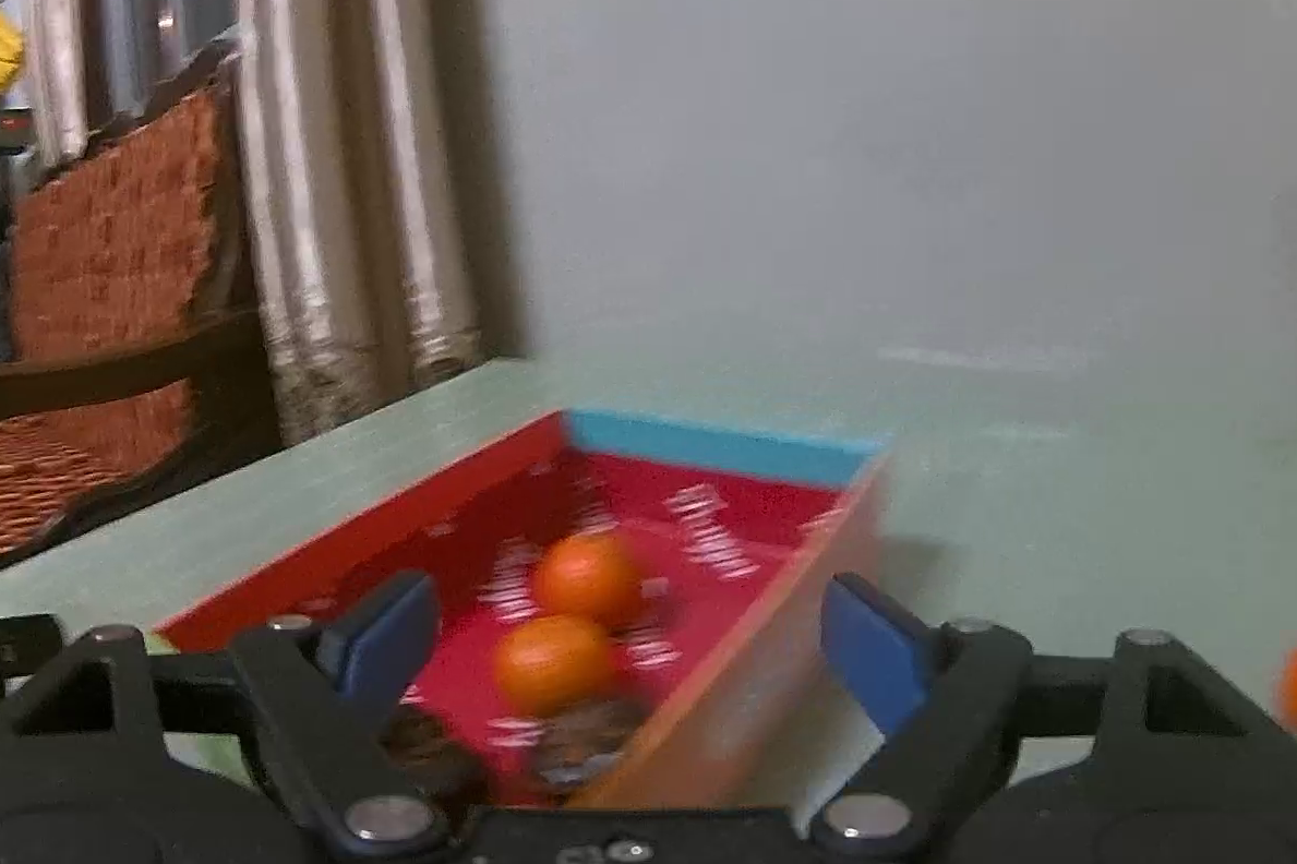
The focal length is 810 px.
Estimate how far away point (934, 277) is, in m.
0.52
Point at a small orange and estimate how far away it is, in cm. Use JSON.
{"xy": [551, 663], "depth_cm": 24.6}
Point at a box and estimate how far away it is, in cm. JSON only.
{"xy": [739, 526], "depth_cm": 36.4}
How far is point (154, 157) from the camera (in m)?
0.95
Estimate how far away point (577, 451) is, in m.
0.40
